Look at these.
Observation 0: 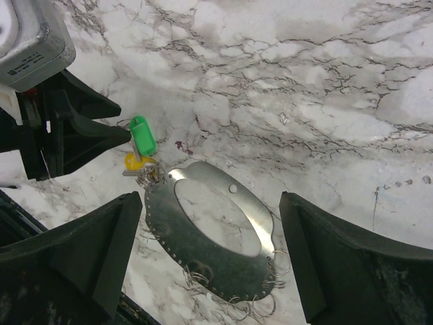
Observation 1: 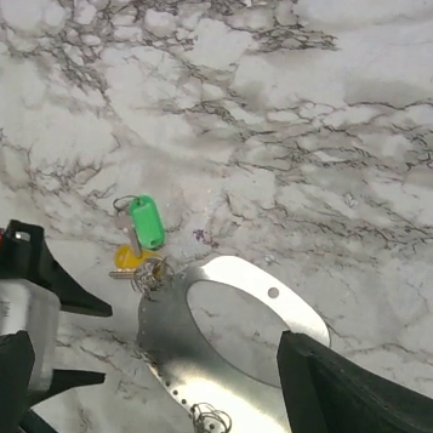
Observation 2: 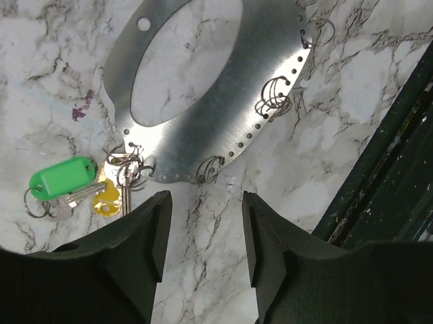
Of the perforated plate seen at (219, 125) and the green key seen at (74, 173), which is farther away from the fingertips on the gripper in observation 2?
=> the green key
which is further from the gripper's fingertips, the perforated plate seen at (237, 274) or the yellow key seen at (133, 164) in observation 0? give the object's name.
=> the yellow key
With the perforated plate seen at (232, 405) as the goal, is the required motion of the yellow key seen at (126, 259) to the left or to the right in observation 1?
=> right
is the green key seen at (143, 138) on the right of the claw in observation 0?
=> no
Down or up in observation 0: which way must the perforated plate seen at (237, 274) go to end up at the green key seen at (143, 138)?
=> up
